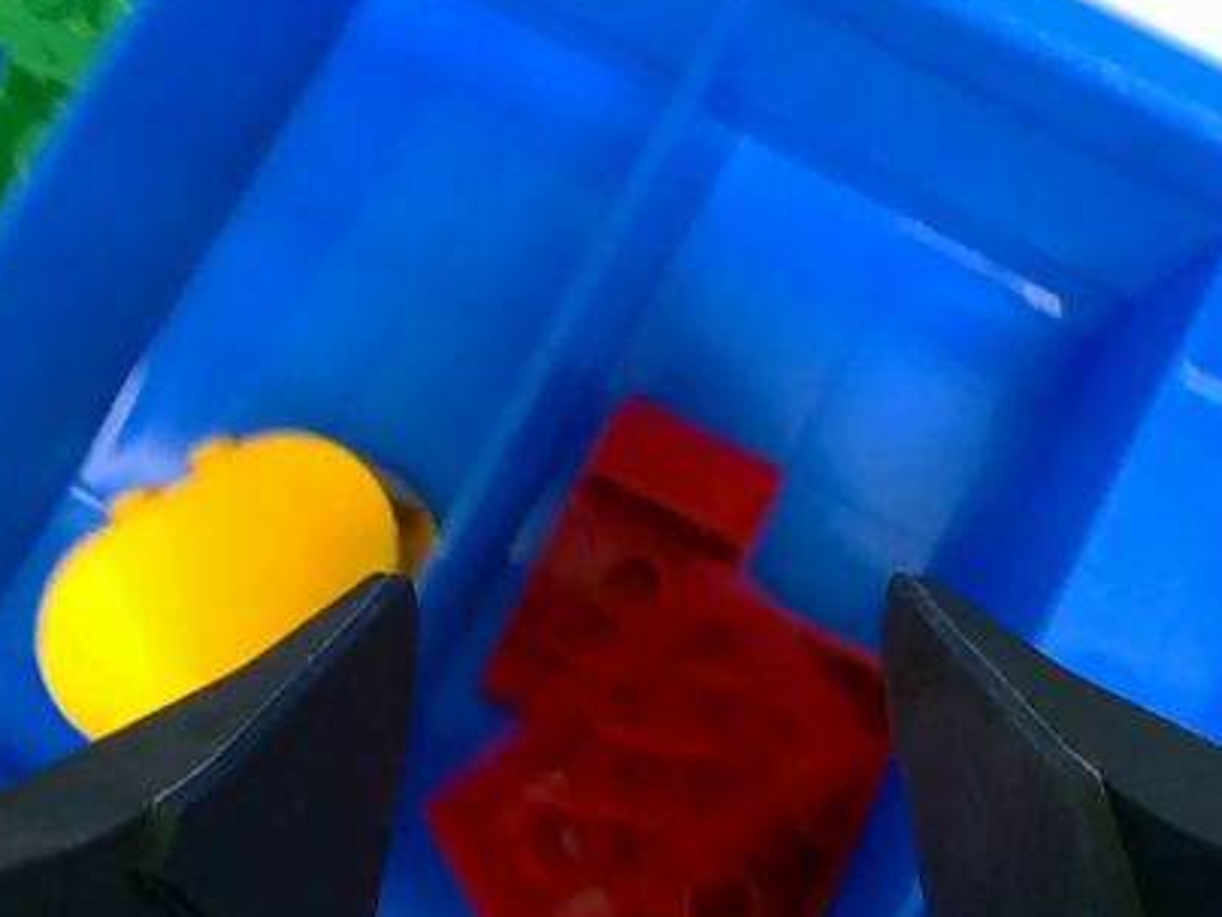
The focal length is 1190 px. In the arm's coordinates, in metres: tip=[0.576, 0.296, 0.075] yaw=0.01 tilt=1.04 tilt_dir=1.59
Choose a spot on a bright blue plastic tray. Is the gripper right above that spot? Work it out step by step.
Bright blue plastic tray: at (515, 104)
Going straight down, the gripper lands at: (657, 615)
Gap right in the image: about -0.029 m
Gap up in the image: about 0.101 m
Image right, in the arm's axes = (cos(yaw), sin(yaw)) = (cos(0.01), sin(0.01)) = (1.000, 0.010)
Image up, in the arm's axes = (-sin(yaw), cos(yaw)) = (-0.010, 1.000)
Move = gap right * image right + gap up * image up = -0.029 * (1.000, 0.010) + 0.101 * (-0.010, 1.000) = (-0.030, 0.101) m
Goal = tip + move = (0.576, 0.296) + (-0.030, 0.101) = (0.546, 0.397) m
Distance to move = sqrt((-0.030)^2 + 0.101^2) = 0.105 m
Lined up (within 0.02 m)? 0.105 >= 0.02, so no
